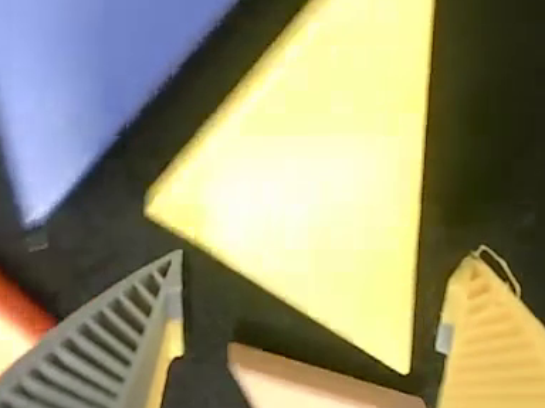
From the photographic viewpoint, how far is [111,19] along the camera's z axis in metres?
0.097

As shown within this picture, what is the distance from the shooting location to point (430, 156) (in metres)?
0.125

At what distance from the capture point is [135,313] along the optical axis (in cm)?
10.5

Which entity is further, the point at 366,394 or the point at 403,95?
the point at 366,394

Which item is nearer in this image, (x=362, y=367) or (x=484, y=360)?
(x=484, y=360)

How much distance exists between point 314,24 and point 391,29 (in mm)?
13

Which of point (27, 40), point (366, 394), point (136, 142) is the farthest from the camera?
point (366, 394)

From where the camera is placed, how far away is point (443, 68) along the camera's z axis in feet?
0.381

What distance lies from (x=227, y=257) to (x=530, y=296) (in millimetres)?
69

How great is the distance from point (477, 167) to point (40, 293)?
9.3 centimetres

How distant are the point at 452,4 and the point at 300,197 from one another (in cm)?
4.2

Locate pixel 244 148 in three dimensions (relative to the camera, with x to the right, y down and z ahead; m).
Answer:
(-0.005, -0.010, 0.113)

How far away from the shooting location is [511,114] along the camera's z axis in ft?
0.400

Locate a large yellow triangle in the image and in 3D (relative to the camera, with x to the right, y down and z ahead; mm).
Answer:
[332,167], at (11, -7, 117)

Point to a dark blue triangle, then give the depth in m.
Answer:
[91,40], 0.098 m

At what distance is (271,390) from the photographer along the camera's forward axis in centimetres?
14.4

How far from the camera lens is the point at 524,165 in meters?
0.128

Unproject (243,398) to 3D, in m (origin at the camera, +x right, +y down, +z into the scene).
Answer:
(-0.007, 0.047, 0.155)

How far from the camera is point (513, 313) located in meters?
0.111
